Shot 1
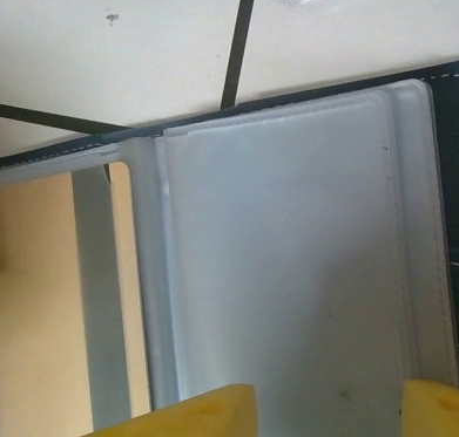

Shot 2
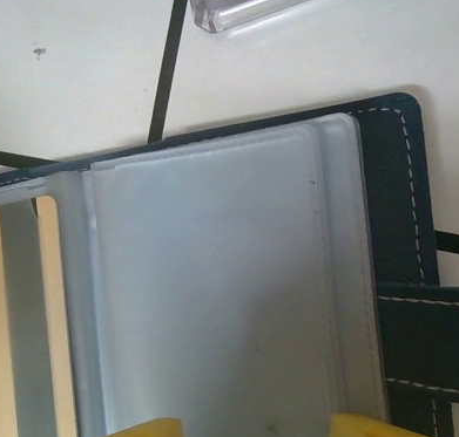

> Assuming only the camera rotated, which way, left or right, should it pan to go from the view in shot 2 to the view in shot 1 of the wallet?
left
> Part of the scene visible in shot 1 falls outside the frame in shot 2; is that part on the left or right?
left
